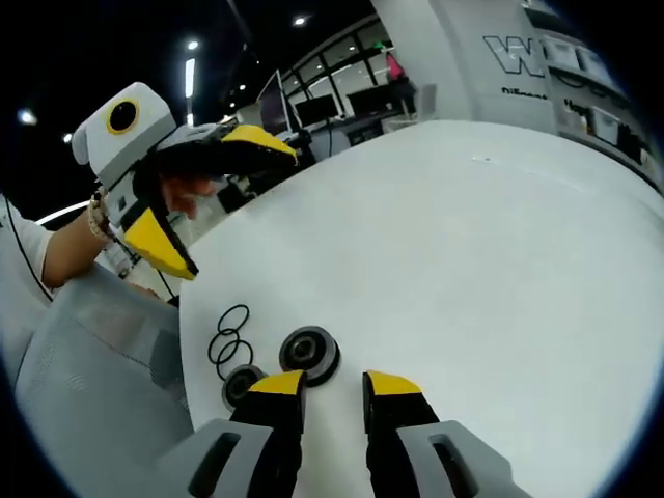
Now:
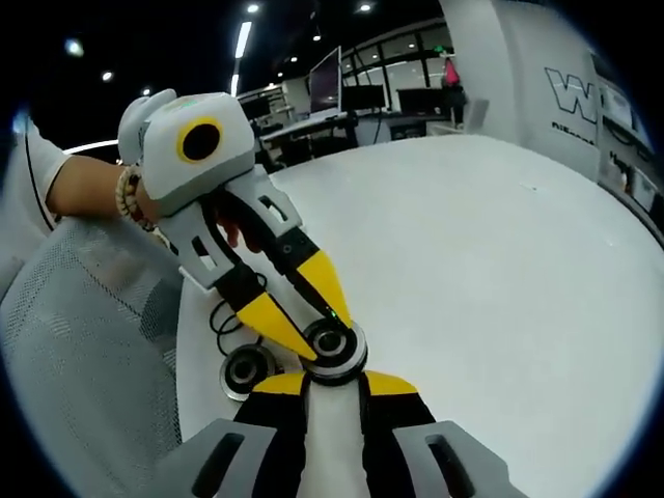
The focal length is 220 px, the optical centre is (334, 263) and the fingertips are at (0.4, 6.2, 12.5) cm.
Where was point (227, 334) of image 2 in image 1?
[224, 363]
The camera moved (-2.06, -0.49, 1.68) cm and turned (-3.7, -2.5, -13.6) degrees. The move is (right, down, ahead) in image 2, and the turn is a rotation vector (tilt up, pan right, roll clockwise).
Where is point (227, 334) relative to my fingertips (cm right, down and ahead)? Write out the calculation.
In image 1: (224, 363)
Lens distortion: too large to triangulate
Depth ≈ 16.3 cm
Right of the camera ≈ -9.0 cm
Down from the camera ≈ 6.0 cm
From the fingertips = (right, down, depth) - fingertips = (-9.0, 6.0, 16.3) - (0.4, 6.2, 12.5) = (-9.4, -0.2, 3.8) cm
If I closed now, would that point be between the fingertips? no
